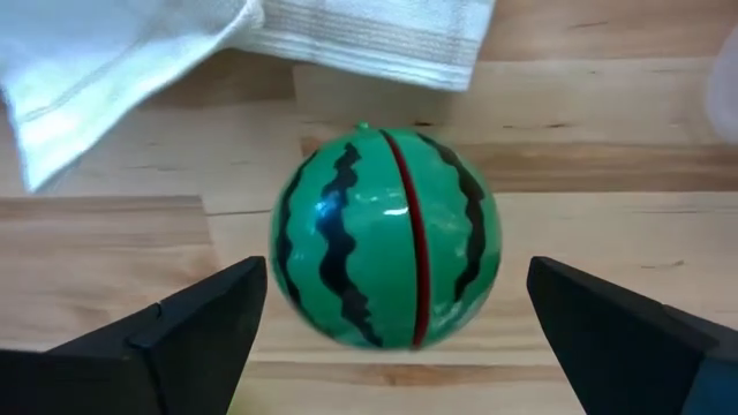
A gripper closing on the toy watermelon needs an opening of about 56 mm.
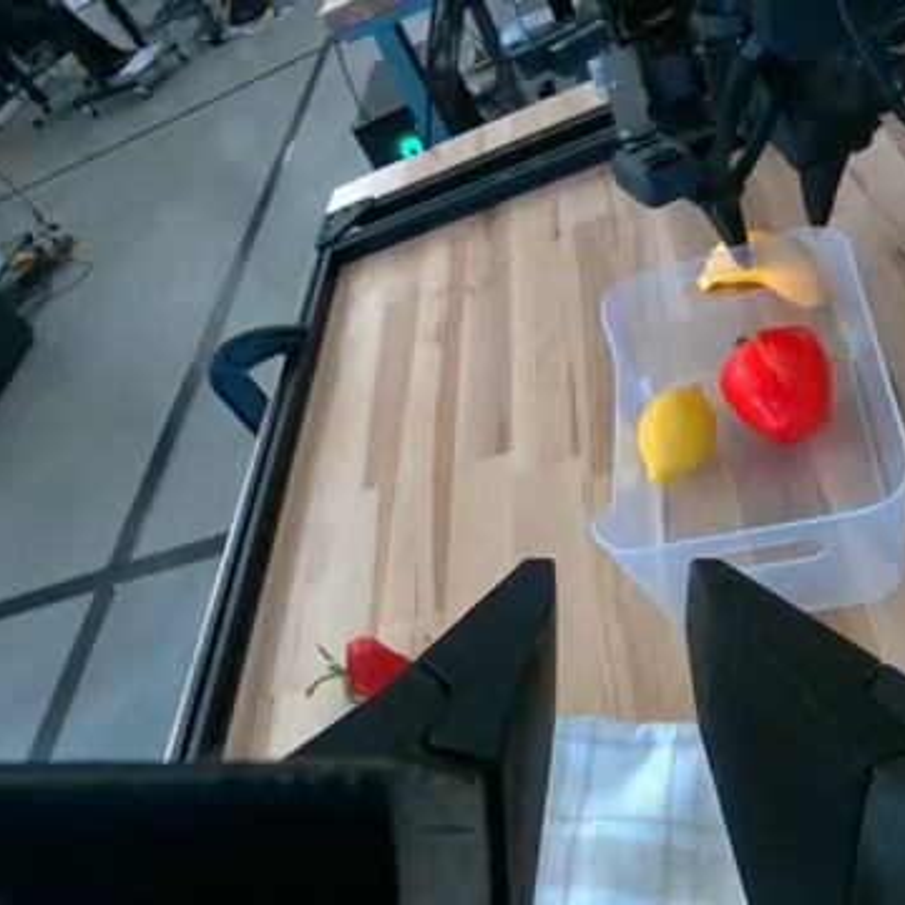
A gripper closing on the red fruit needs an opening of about 60 mm.
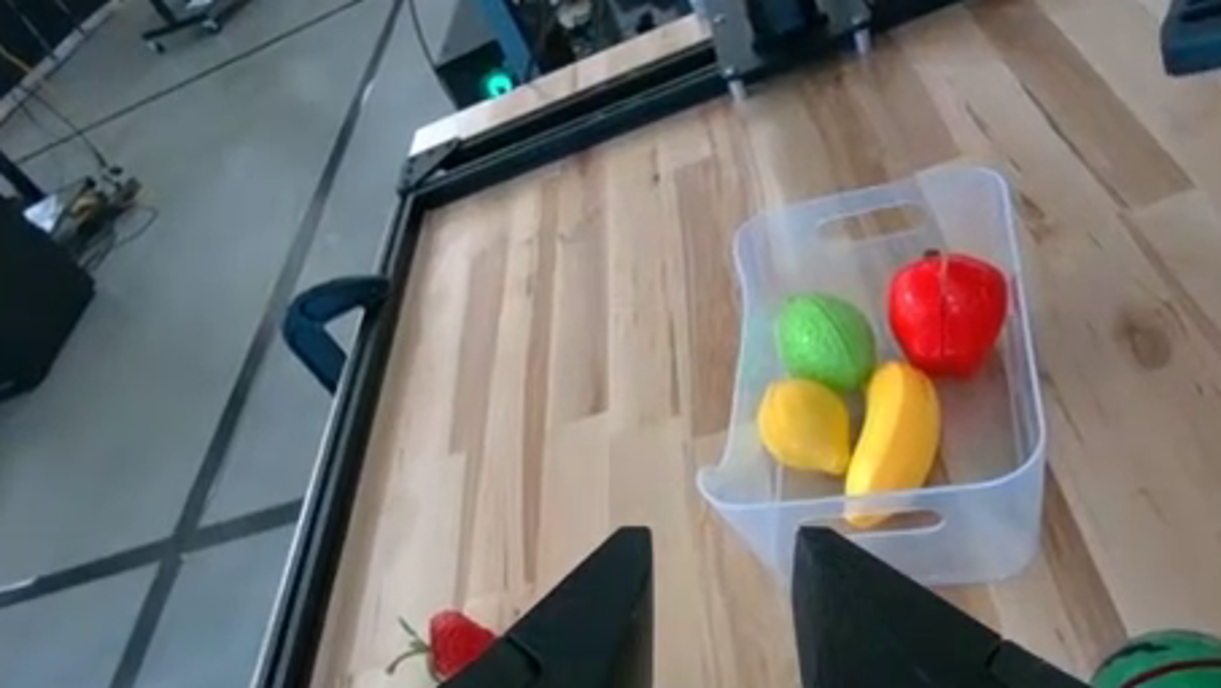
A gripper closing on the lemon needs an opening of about 47 mm.
